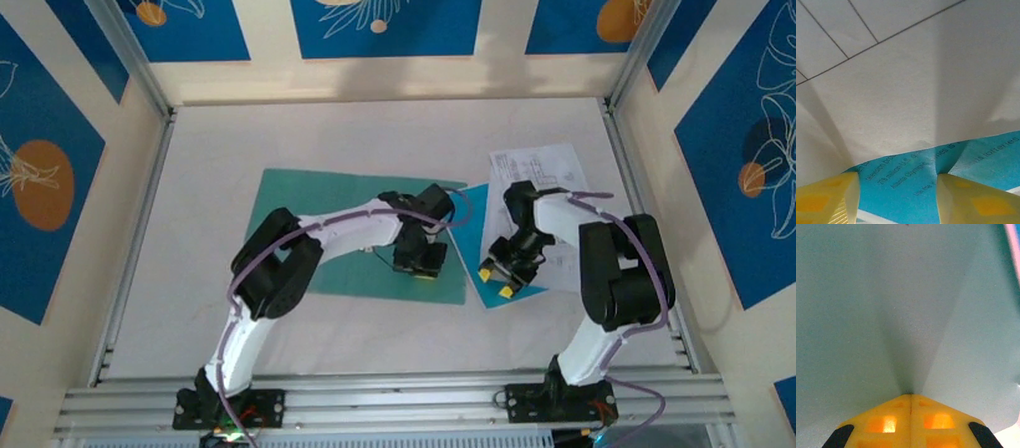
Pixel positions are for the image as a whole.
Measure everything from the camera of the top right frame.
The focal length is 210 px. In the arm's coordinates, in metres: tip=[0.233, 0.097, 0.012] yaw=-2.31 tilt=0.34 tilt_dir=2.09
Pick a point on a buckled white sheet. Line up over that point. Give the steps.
Buckled white sheet: pixel (929, 85)
Where the gripper would land: (898, 181)
Gap right in the picture ≈ 0.007 m
Gap up in the picture ≈ 0.050 m
Picture right, in the arm's axes = (cos(yaw), sin(yaw)) = (cos(-2.31), sin(-2.31)) = (-0.674, -0.739)
Picture up, in the arm's axes = (-sin(yaw), cos(yaw)) = (0.739, -0.674)
Move = gap right * picture right + gap up * picture up = 0.007 * (-0.674, -0.739) + 0.050 * (0.739, -0.674) = (0.032, -0.039) m
New position = tip + move = (0.233, 0.097) + (0.032, -0.039) = (0.265, 0.058) m
Length of the move = sqrt(0.032^2 + (-0.039)^2) = 0.050 m
Lined up already (within 0.02 m)? 0.050 >= 0.02, so no
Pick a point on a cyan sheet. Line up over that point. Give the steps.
Cyan sheet: pixel (1004, 155)
Where the gripper would land: (898, 181)
Gap right in the picture ≈ 0.041 m
Gap up in the picture ≈ 0.017 m
Picture right, in the arm's axes = (cos(yaw), sin(yaw)) = (cos(-2.31), sin(-2.31)) = (-0.674, -0.739)
Picture up, in the arm's axes = (-sin(yaw), cos(yaw)) = (0.739, -0.674)
Move = gap right * picture right + gap up * picture up = 0.041 * (-0.674, -0.739) + 0.017 * (0.739, -0.674) = (-0.015, -0.042) m
New position = tip + move = (0.233, 0.097) + (-0.015, -0.042) = (0.218, 0.055) m
Length of the move = sqrt((-0.015)^2 + (-0.042)^2) = 0.045 m
Lined up already (within 0.02 m)? 0.045 >= 0.02, so no
